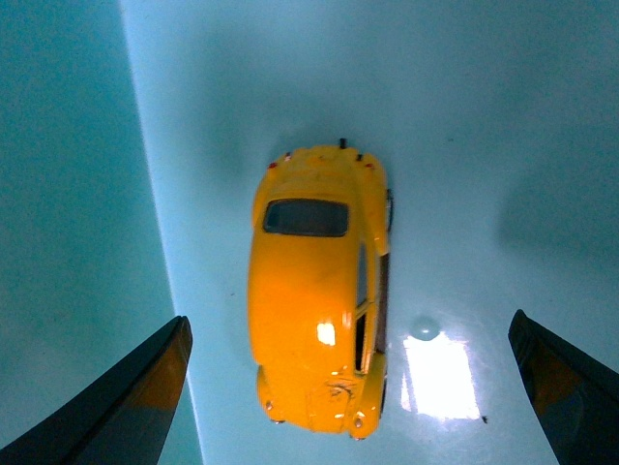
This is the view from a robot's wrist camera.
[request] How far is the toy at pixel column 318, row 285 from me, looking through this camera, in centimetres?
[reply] 10.3 centimetres
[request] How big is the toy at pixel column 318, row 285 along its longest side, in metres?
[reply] 0.093 metres
